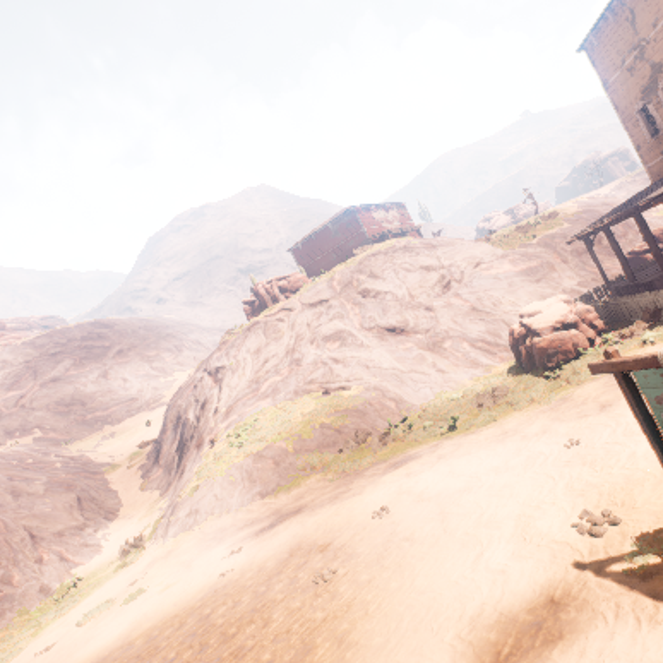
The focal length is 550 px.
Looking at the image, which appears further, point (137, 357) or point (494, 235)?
point (137, 357)

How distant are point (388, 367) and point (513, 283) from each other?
29.7 feet

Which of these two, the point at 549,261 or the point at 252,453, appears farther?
the point at 549,261

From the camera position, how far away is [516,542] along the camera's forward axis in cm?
804

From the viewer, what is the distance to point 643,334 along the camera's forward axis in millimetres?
15583

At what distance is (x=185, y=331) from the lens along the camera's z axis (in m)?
69.3

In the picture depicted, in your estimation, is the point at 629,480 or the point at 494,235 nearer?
the point at 629,480

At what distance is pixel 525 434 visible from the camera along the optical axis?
1269 cm

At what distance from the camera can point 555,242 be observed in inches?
1303

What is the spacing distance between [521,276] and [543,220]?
536 inches

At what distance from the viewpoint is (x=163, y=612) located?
45.2ft

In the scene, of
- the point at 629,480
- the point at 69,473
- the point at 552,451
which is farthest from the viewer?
the point at 69,473

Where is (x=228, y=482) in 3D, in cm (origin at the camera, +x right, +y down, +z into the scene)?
(-370, 560, 2097)

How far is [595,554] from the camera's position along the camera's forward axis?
6668 millimetres

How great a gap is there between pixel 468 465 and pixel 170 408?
88.8 ft

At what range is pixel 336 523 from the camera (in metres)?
13.6

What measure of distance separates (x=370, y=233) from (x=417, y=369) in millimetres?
25115

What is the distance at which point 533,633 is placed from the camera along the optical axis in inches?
231

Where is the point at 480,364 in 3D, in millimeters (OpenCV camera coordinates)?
(6712, 1445, 23859)

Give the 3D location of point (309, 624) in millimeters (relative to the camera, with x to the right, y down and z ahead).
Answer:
(-309, 4739, 9054)

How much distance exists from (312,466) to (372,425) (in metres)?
3.12

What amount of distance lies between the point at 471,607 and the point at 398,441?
1217 cm

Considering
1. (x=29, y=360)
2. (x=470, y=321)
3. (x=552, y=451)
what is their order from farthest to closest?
1. (x=29, y=360)
2. (x=470, y=321)
3. (x=552, y=451)
